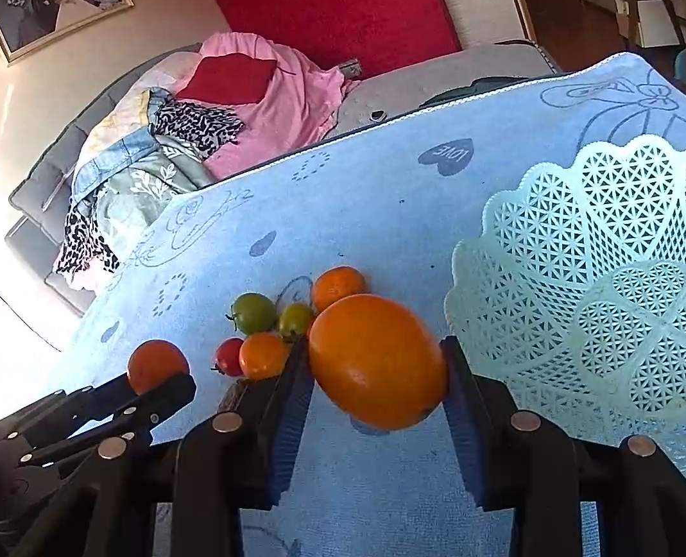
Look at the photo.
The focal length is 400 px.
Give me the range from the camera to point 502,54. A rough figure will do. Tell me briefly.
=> The scene depth at point 502,54 is 1.6 meters.
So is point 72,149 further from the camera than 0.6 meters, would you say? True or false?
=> True.
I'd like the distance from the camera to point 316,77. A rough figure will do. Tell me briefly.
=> Point 316,77 is at a depth of 2.0 meters.
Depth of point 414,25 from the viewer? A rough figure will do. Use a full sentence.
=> The distance between the camera and point 414,25 comes out to 2.5 meters.
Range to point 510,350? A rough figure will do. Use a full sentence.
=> In this image, the depth of point 510,350 is roughly 0.2 meters.
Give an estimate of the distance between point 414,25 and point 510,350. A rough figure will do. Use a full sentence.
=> In the real scene, point 414,25 and point 510,350 are separated by 3.0 meters, point to point.
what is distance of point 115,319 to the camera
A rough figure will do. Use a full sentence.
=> From where the picture was taken, point 115,319 is about 0.5 meters away.
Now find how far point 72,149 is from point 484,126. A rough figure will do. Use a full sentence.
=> The real-world distance between point 484,126 and point 72,149 is approximately 1.9 meters.
